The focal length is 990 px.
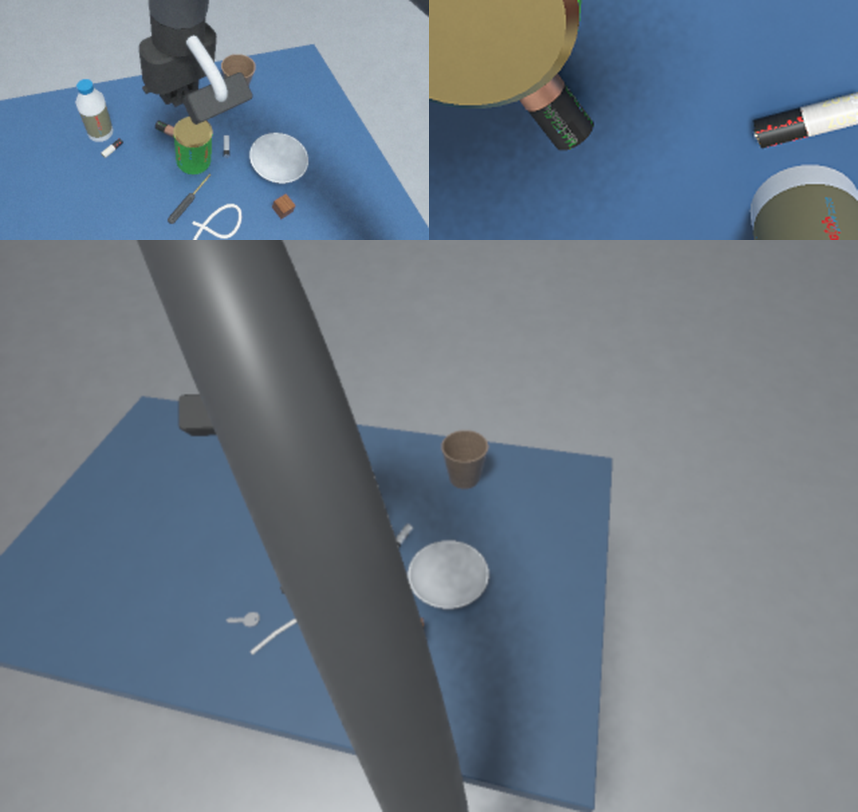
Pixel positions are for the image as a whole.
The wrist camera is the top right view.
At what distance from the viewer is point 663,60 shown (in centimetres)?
44.7

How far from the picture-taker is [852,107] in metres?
0.448

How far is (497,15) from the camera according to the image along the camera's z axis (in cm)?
30.9

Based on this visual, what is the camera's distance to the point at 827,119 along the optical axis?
450 mm

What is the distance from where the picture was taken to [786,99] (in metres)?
0.460

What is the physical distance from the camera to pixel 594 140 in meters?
0.472

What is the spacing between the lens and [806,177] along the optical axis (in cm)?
47.5

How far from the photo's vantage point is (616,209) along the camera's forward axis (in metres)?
0.497
